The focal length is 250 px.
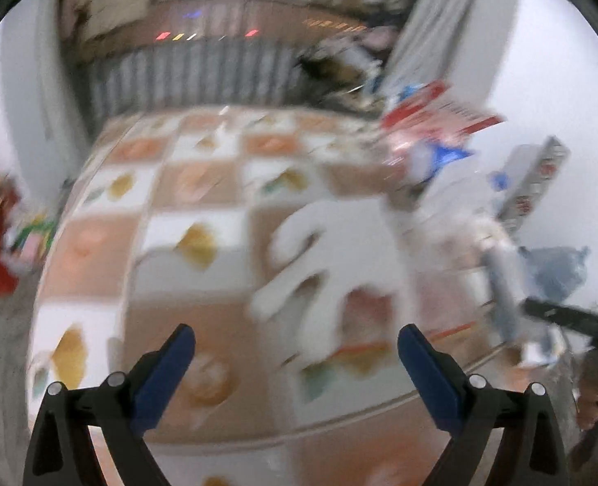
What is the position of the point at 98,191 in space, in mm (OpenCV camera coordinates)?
(-227, -63, 219)

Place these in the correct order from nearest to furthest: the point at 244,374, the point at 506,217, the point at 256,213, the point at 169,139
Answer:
the point at 244,374, the point at 256,213, the point at 169,139, the point at 506,217

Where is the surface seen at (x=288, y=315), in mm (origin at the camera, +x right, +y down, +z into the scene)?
(-7, 50, 171)

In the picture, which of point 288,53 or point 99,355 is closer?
point 99,355

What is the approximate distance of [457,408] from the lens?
0.175ft

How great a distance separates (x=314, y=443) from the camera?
0.112 metres

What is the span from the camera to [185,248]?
0.630 feet

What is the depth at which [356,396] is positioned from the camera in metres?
0.138

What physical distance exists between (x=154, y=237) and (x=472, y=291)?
0.318 metres

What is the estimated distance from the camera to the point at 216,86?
179.6 centimetres

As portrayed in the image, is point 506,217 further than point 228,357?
Yes

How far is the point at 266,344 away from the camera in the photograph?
153 mm

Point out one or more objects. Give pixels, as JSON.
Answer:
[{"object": "table", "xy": [195, 328]}, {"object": "white bag", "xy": [335, 262]}]

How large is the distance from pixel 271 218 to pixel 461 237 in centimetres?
24.8

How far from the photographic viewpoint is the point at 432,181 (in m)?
0.276

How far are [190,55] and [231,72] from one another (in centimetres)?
39.8

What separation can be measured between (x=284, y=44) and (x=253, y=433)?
2.380 m

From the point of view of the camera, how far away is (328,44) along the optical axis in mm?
1294
